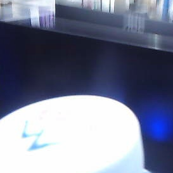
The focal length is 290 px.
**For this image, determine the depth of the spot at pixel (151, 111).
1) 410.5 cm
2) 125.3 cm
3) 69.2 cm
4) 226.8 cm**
3

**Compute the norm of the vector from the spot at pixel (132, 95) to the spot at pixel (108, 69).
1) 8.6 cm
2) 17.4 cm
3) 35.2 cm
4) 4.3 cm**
1

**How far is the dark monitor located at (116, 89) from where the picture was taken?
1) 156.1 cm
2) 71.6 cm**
2

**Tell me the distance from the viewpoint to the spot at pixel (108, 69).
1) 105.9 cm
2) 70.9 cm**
2

